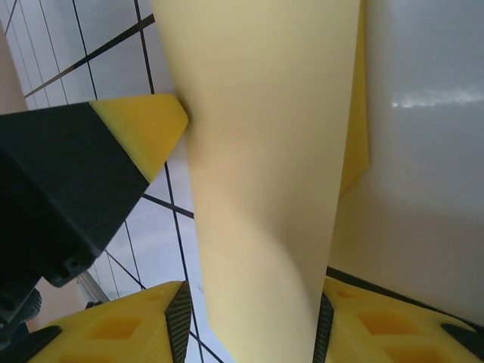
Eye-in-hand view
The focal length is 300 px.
Operator: Which way is the yellow paper sheet at x=261, y=69 from the fingertips, left or right, and how far? In millimetres, please.
Robot: right: 4 mm
Operator: Which way is the thin black strip at x=148, y=20 from the fingertips, left or right, and how far?
A) right: 48 mm
B) left: 48 mm
Robot: B
Operator: Forward gap along the tool axis between gripper tips and the yellow paper sheet at x=261, y=69?
A) 36 mm
B) 17 mm
C) 8 mm
Robot: A
